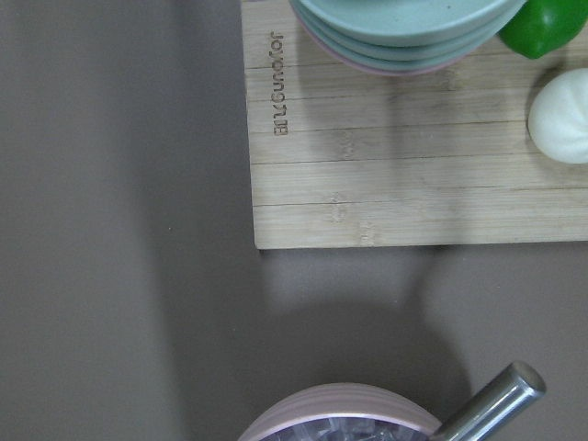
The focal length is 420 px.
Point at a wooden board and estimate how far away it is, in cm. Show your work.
Pixel: (424, 160)
Edges: (248, 124), (525, 124)
Apparent span = 525 - 248 = 277 px
Actual span ≈ 19.4 cm
Depth = focal length * actual span / apparent span = 420 * 19.4 / 277 = 29.4 cm
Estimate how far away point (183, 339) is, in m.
0.35
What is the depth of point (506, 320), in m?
0.33
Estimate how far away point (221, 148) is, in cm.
32.4
